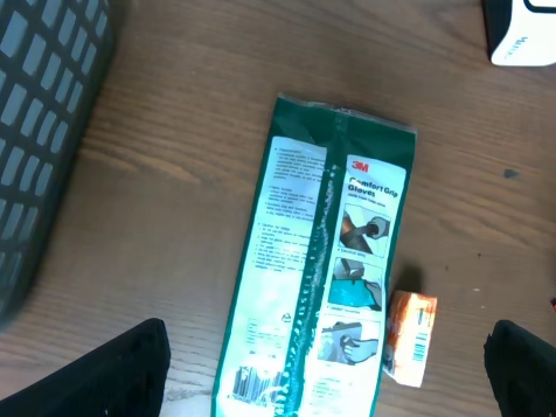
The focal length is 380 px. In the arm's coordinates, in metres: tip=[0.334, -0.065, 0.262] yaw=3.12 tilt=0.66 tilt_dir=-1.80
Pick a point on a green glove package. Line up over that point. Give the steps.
Green glove package: at (307, 317)
Spot straight below the gripper: (281, 297)
Error right in the picture ≈ 0.021 m
Error up in the picture ≈ -0.016 m
Picture right, in the arm's axes = (cos(yaw), sin(yaw)) = (cos(3.12), sin(3.12)) = (-1.000, 0.022)
Picture up, in the arm's axes = (-sin(yaw), cos(yaw)) = (-0.022, -1.000)
Move = error right × picture right + error up × picture up = 0.021 × (-1.000, 0.022) + (-0.016) × (-0.022, -1.000) = (-0.021, 0.016) m
Goal = tip + move = (0.334, -0.065) + (-0.021, 0.016) = (0.313, -0.049) m
Distance to move = √((-0.021)² + 0.016²) = 0.026 m
Lined up before moving (within 0.02 m)? 0.026 ≥ 0.02, so no
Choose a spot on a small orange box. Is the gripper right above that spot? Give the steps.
Small orange box: at (411, 317)
Spot straight below the gripper: (281, 297)
Error right in the picture ≈ 0.109 m
Error up in the picture ≈ -0.016 m
Picture right, in the arm's axes = (cos(yaw), sin(yaw)) = (cos(3.12), sin(3.12)) = (-1.000, 0.022)
Picture up, in the arm's axes = (-sin(yaw), cos(yaw)) = (-0.022, -1.000)
Move = error right × picture right + error up × picture up = 0.109 × (-1.000, 0.022) + (-0.016) × (-0.022, -1.000) = (-0.109, 0.018) m
Goal = tip + move = (0.334, -0.065) + (-0.109, 0.018) = (0.225, -0.047) m
Distance to move = √((-0.109)² + 0.018²) = 0.110 m
Lined up (within 0.02 m)? 0.110 ≥ 0.02, so no
